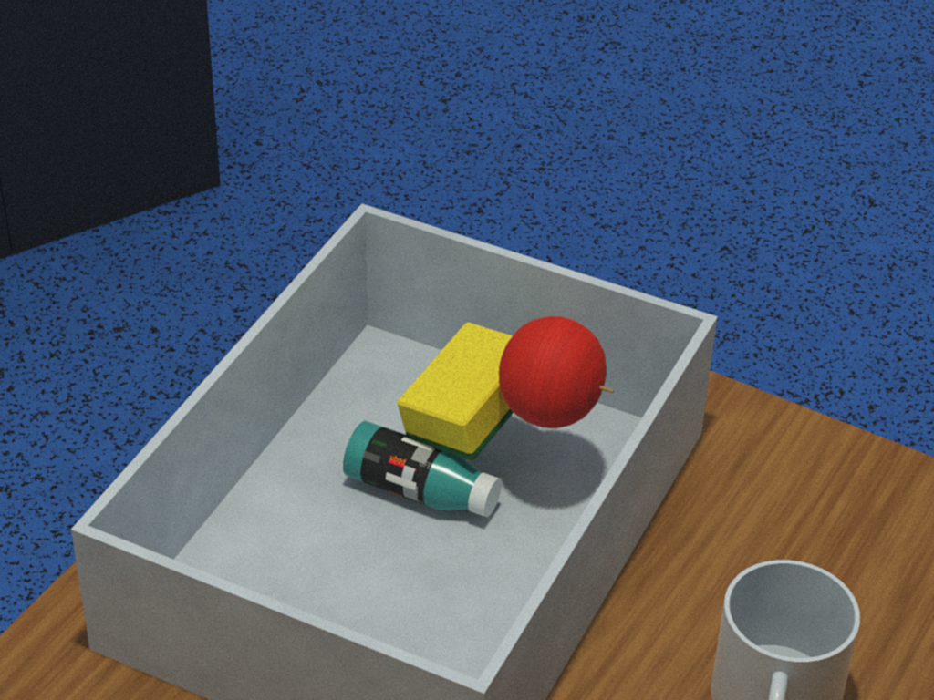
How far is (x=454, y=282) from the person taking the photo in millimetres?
1576

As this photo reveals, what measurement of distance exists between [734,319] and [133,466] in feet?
5.360

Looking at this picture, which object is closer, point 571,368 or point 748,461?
point 571,368

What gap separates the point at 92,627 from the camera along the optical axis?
53.86 inches

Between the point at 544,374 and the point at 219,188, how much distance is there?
1.749 meters

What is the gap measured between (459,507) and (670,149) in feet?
5.883

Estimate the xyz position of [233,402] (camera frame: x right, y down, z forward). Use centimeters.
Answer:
(-17.0, 3.8, 145.9)

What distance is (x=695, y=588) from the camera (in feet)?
4.730

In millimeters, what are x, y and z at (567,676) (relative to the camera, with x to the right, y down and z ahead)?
(69, 225, 1378)

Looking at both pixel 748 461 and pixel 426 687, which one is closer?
pixel 426 687

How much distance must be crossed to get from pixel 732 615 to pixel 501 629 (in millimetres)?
165

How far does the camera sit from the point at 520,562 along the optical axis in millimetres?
1453

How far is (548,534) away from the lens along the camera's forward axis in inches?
58.06

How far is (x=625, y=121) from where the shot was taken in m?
3.234

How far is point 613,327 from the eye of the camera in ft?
5.015

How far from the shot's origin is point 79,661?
1378 millimetres
